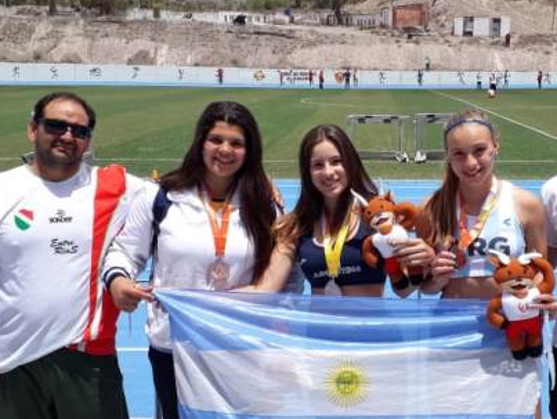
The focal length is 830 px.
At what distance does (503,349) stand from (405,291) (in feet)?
1.50

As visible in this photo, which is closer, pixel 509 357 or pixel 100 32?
pixel 509 357

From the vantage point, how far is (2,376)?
139 inches

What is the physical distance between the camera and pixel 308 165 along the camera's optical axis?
334cm

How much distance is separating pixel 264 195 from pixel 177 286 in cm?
52

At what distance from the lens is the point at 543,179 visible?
15.9m

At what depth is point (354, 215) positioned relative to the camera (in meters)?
3.34

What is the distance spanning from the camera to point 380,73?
184 feet

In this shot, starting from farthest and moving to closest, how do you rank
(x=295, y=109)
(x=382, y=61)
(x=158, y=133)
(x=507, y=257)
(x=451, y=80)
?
(x=382, y=61), (x=451, y=80), (x=295, y=109), (x=158, y=133), (x=507, y=257)

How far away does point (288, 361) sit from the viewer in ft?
11.1

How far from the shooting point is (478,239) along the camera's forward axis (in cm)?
321

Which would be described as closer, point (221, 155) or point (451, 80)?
point (221, 155)

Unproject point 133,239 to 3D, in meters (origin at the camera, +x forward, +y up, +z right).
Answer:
(3.50, -0.13, -0.60)

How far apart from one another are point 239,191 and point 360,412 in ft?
3.38

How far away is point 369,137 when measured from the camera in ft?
77.8

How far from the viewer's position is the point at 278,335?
3.39 metres

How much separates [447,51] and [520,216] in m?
75.3

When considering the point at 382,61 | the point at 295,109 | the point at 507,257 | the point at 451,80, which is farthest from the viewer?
the point at 382,61

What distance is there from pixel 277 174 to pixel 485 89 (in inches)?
1392

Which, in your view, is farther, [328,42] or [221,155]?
[328,42]

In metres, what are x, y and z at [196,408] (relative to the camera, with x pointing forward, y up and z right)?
(3.45, -0.82, -0.33)

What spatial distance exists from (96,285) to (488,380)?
1.65m

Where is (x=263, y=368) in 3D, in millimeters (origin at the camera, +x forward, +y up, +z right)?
(3409, -652, -60)
